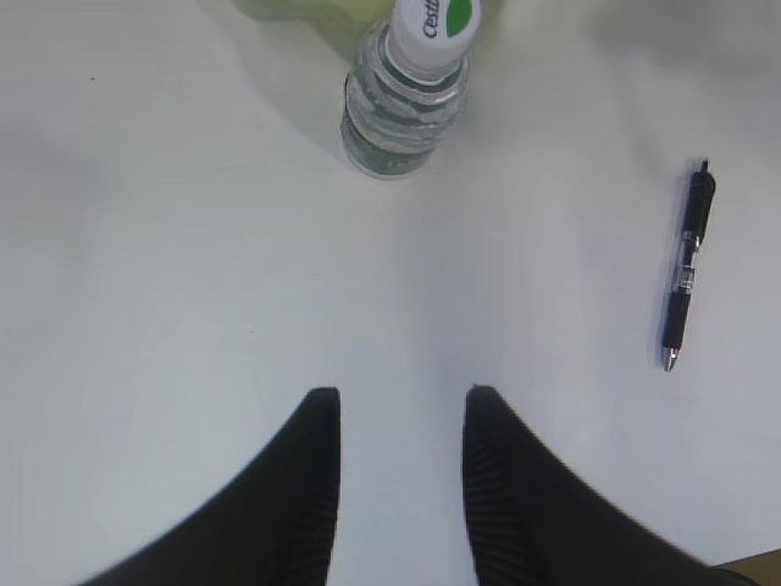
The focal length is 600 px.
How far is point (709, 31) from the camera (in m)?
0.430
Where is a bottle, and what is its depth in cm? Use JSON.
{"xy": [405, 84], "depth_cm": 25.8}
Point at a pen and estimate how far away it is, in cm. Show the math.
Location: (703, 183)
Edges: (669, 372), (707, 161)
Size in the image = √((707 - 669)² + (372 - 161)²) = 214 px
Actual size ≈ 14.9 cm
Distance from the camera = focal length · actual size / size in the image = 600 · 14.9 / 214 = 41.8 cm
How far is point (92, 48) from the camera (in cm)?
38.0
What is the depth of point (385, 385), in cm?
39.1
